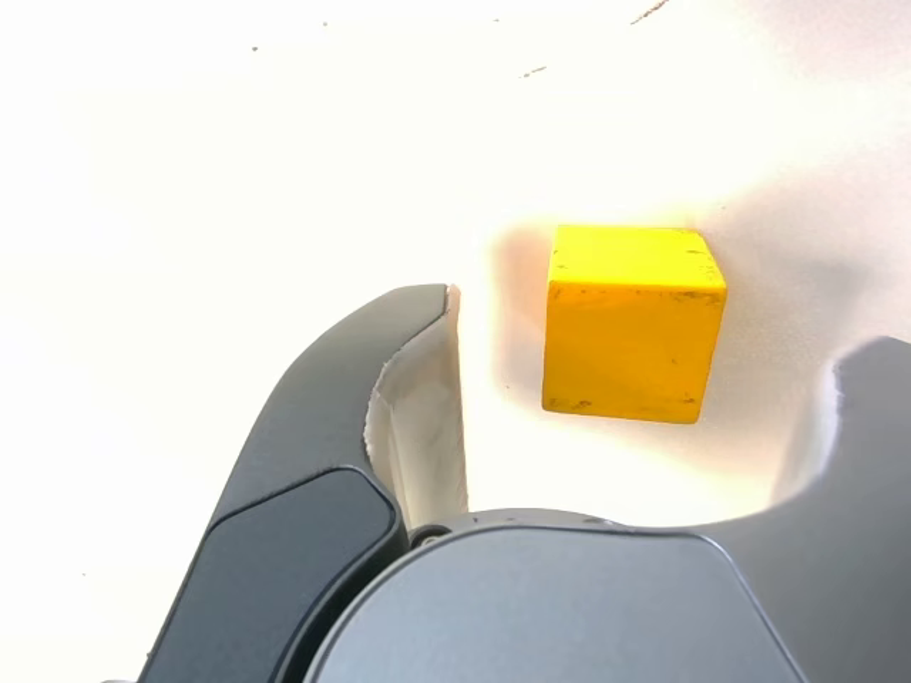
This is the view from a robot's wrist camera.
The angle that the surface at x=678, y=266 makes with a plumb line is 1°.
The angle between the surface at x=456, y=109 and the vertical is 90°.
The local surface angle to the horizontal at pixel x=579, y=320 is 2°.
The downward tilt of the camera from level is 57°.
